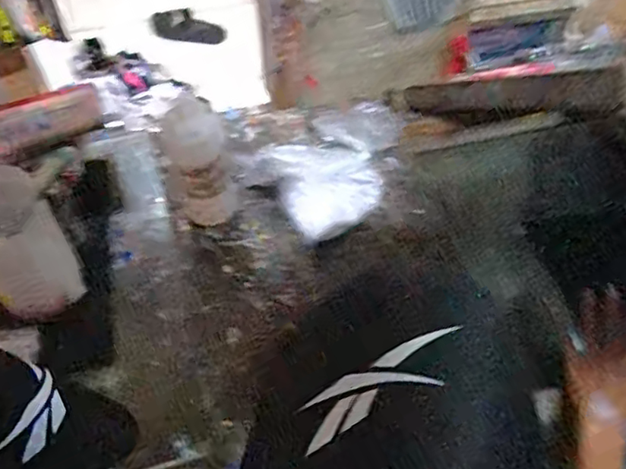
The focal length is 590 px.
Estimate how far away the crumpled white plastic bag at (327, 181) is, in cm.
97.1
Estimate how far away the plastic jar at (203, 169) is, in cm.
87.7
